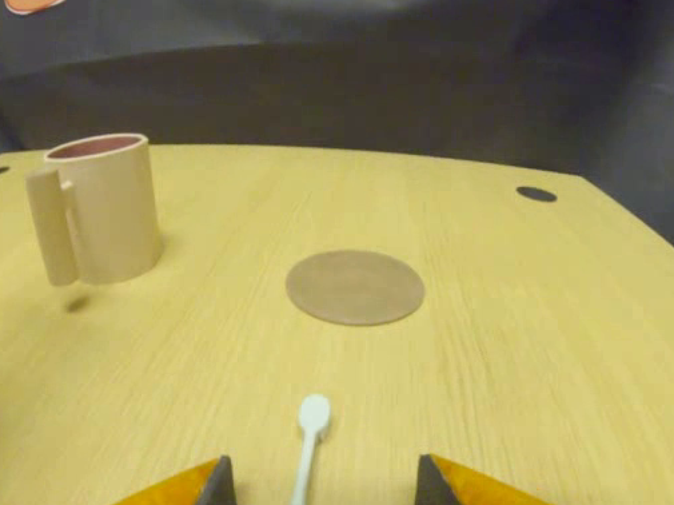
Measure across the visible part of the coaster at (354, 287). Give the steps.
Actual span: about 9.2 cm
Edge pixels: (286, 288), (423, 288)
Span in pixels = 423 - 286 = 137 px
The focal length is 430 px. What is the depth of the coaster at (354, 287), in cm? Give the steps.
Distance = focal length * actual span / span in pixels = 430 * 9.2 / 137 = 28.9 cm
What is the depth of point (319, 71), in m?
0.553
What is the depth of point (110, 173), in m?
0.231
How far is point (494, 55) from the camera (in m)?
0.478
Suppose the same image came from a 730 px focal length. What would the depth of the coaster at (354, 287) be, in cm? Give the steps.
Distance = focal length * actual span / span in pixels = 730 * 9.2 / 137 = 49.0 cm
